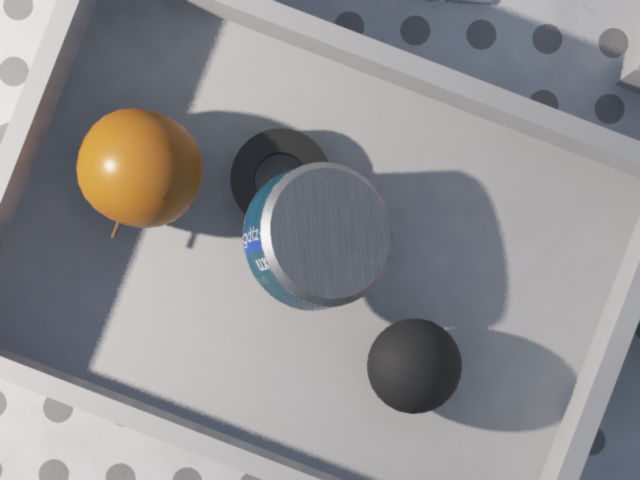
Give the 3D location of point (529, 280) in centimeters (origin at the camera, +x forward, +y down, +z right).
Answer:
(134.4, 2.5, 12.8)

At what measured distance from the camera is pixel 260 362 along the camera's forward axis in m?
1.341

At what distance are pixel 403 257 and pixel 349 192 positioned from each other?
0.240ft

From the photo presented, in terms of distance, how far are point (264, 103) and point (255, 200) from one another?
8.1 cm

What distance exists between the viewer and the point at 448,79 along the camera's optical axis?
127.6cm

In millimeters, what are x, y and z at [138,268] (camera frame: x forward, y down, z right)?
(1342, 17, -110)

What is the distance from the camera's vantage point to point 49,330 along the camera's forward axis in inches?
52.78

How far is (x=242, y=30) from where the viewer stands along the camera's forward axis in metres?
1.348

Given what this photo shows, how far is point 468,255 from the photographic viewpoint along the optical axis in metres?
1.344

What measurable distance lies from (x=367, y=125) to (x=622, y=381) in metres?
0.220

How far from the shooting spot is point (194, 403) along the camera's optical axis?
1340mm

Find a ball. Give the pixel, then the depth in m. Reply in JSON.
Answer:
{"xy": [414, 366], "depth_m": 1.286}

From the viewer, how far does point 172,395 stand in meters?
1.340

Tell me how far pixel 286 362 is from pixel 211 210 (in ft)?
0.338

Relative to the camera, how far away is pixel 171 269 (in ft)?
4.405
